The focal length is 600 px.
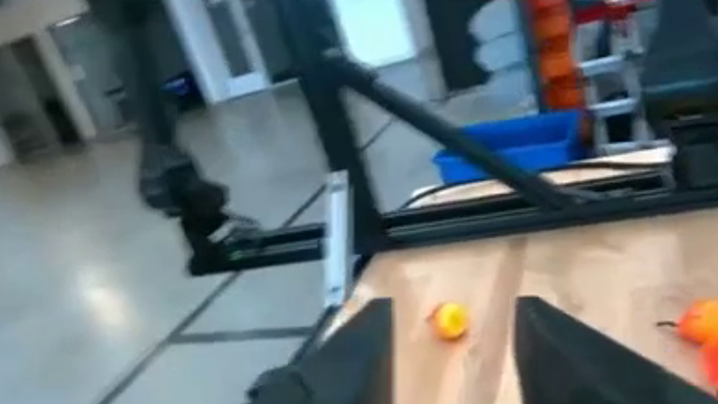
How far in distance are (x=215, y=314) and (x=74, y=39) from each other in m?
3.76

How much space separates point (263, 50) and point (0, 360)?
10.888 ft

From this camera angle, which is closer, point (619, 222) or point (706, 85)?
point (706, 85)

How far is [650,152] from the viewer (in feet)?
2.34

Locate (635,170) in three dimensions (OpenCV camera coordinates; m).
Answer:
(0.314, -0.036, 0.655)

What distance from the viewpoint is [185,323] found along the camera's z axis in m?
2.83

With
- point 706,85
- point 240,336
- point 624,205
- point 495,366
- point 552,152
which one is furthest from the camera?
point 240,336

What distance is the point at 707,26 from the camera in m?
0.51

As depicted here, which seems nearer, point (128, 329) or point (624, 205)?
point (624, 205)

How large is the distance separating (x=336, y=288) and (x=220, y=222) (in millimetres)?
242

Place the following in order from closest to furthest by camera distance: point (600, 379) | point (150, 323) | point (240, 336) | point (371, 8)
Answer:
point (600, 379), point (240, 336), point (150, 323), point (371, 8)

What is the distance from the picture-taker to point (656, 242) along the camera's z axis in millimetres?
541

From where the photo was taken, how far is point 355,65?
62.9 centimetres

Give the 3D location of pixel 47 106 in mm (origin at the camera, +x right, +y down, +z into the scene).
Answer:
(-2839, -873, 5570)

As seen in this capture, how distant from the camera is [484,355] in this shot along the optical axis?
1.552 feet

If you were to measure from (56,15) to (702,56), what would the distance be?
5.79 metres

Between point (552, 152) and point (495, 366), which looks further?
point (552, 152)

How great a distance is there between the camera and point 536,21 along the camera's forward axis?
103.88 inches

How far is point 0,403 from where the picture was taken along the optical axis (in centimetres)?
268.4

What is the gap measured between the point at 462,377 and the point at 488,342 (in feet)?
0.15

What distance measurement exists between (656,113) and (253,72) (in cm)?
516.4

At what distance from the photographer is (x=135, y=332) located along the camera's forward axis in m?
2.92

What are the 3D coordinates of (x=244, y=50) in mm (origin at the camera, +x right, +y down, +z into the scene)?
(-1015, -1352, 5407)
